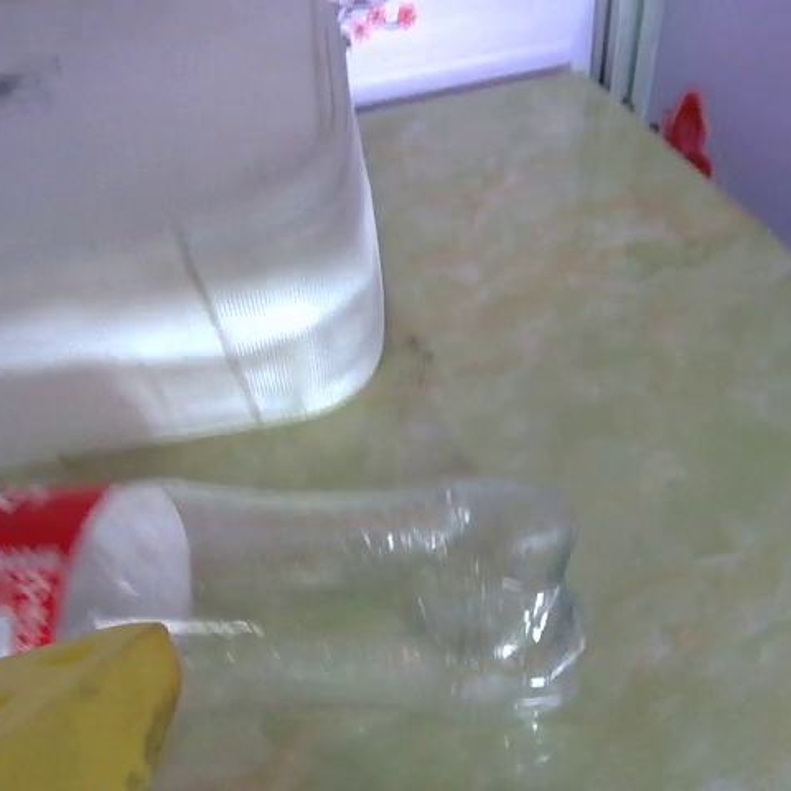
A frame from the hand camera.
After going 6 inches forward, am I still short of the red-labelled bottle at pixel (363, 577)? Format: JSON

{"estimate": false}

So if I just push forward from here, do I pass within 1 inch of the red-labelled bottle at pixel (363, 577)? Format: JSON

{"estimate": false}

